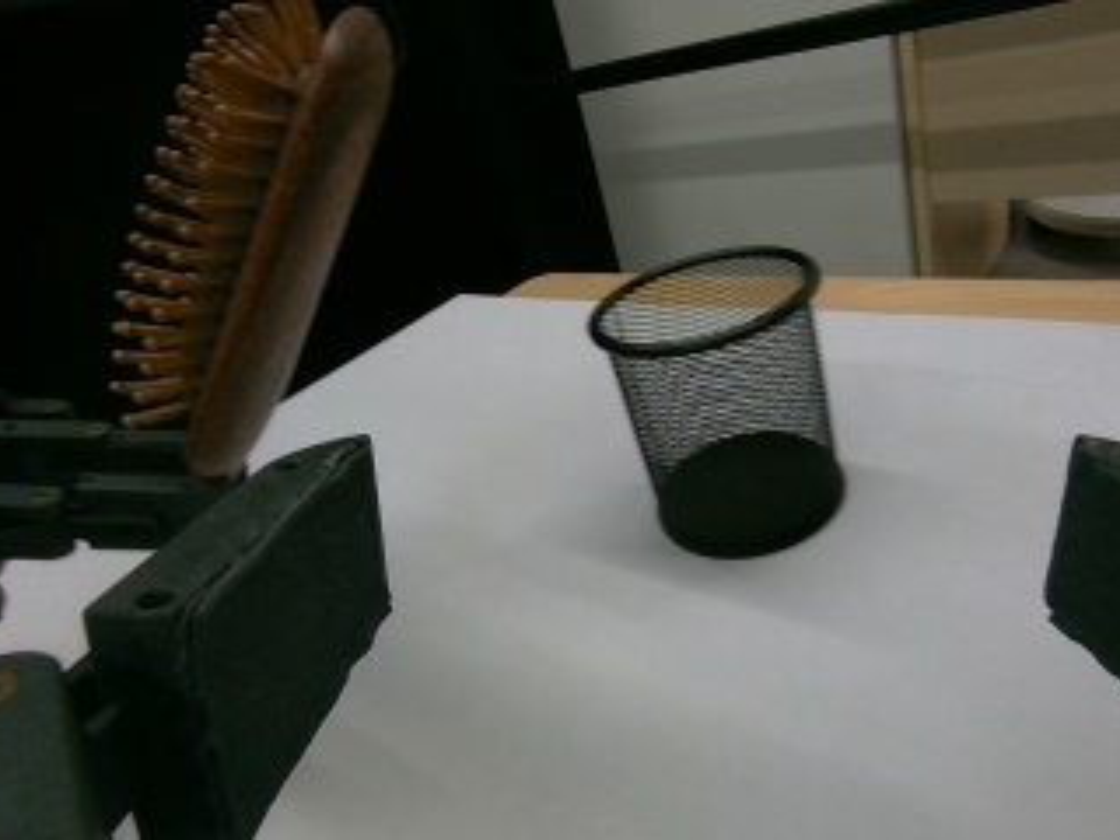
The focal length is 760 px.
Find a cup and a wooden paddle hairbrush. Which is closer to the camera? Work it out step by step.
Cup: at (775, 477), depth ≈ 29.0 cm
Wooden paddle hairbrush: at (285, 96), depth ≈ 18.5 cm
Comparison: 18.5 < 29.0
Answer: wooden paddle hairbrush
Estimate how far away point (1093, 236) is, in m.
1.807
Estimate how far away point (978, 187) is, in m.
1.372
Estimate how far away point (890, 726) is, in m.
0.224
